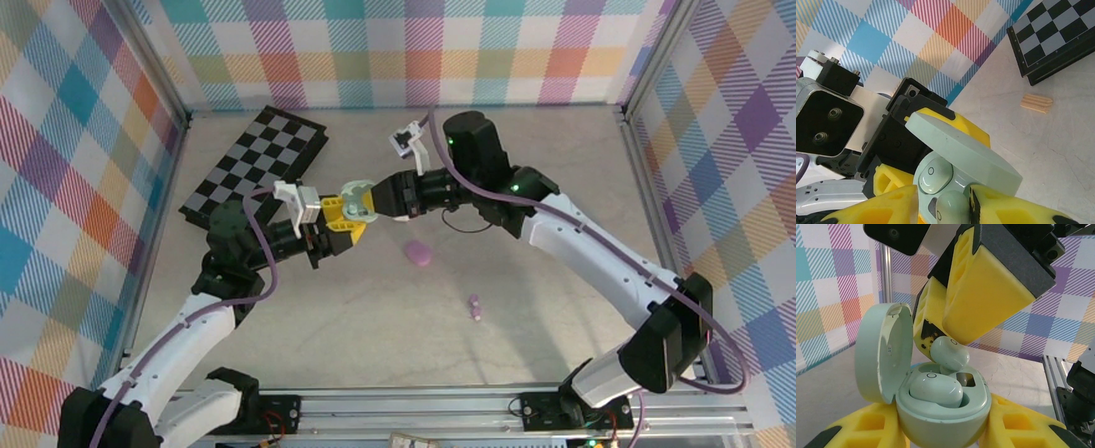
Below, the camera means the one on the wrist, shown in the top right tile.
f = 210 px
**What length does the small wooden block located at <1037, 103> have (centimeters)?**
6.2cm

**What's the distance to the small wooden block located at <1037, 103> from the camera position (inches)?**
16.8in

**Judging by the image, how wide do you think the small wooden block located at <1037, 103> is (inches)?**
1.3in

